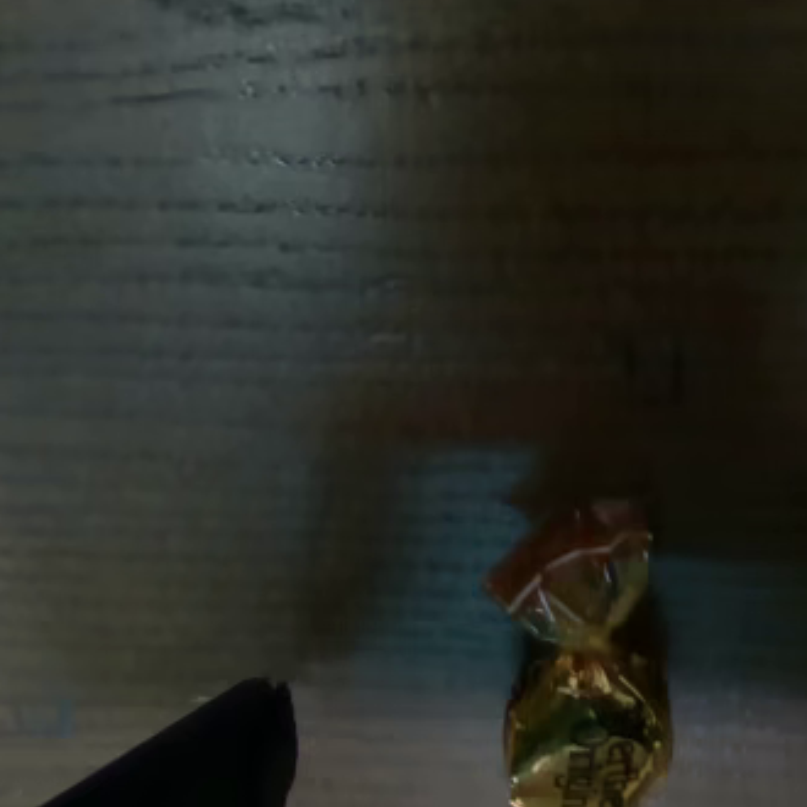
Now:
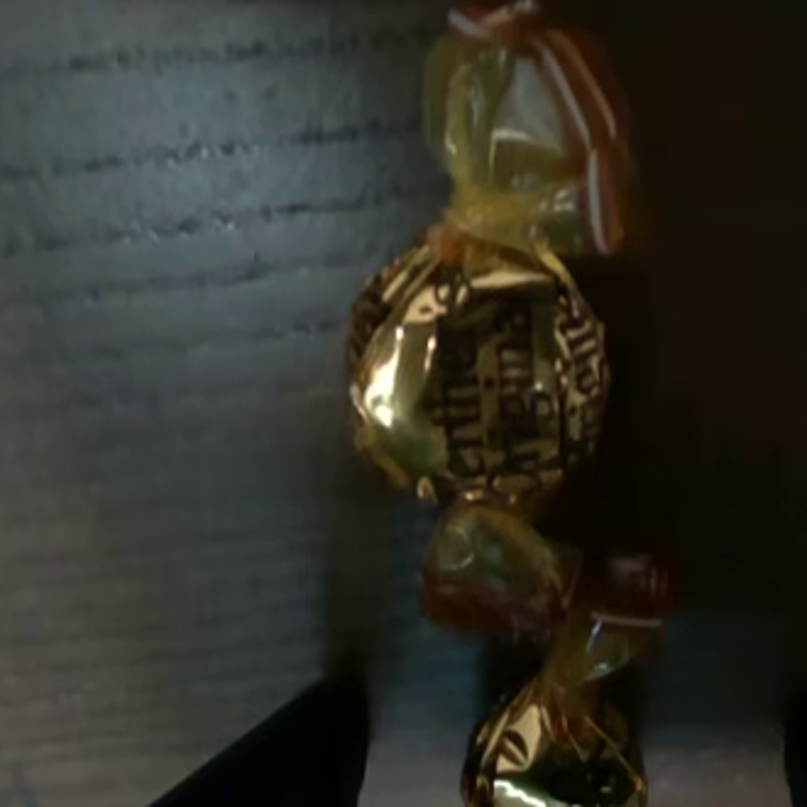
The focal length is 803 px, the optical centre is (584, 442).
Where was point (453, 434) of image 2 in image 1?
moved
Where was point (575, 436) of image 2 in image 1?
moved
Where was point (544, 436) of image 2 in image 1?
moved
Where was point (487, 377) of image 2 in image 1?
moved
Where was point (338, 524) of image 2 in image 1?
moved
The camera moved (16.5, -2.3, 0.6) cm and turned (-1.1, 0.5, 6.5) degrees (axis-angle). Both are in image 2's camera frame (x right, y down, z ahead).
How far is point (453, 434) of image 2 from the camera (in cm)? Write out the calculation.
Match in image 1: it moved, so can't triangulate
Depth by eye ≈ 6.5 cm
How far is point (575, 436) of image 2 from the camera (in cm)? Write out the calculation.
Match in image 1: it moved, so can't triangulate
Depth by eye ≈ 6.8 cm
